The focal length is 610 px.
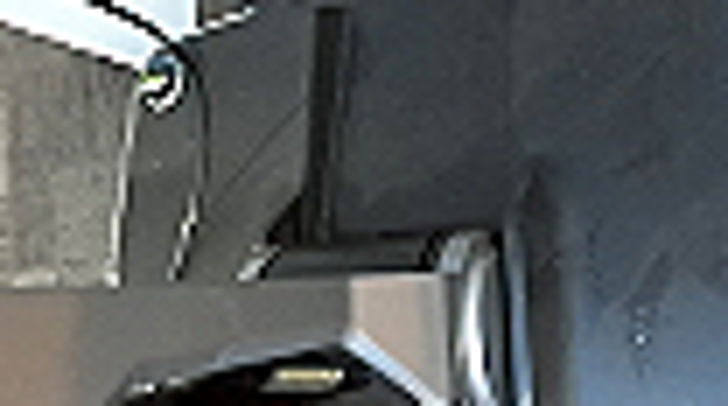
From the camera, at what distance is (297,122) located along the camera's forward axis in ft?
1.824

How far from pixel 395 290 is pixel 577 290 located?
16.0 cm

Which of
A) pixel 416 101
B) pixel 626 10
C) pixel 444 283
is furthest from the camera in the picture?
pixel 416 101

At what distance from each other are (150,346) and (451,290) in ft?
0.631

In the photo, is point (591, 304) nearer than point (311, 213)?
Yes

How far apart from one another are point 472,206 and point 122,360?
0.338 meters

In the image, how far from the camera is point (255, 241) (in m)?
0.553

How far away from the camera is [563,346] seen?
0.396 meters

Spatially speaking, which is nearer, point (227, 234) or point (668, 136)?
point (668, 136)

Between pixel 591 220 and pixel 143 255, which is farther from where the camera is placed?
pixel 143 255

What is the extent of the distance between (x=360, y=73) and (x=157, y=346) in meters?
0.426

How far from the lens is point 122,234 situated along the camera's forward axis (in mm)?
641

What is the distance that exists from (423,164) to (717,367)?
266 mm

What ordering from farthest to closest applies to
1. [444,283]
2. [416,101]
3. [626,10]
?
[416,101]
[626,10]
[444,283]

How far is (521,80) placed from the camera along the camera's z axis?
453mm

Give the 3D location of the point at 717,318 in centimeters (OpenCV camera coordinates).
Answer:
(21.7, 7.1, 35.5)

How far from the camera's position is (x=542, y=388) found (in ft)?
1.300

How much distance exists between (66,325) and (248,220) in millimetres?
395

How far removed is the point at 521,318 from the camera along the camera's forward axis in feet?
1.250

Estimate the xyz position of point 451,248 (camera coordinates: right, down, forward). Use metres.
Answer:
(0.055, 0.028, 0.377)

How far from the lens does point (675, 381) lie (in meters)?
0.360

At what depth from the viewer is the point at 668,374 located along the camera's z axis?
1.192 ft

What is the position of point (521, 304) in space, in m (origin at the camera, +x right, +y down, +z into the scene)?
(0.101, 0.065, 0.382)
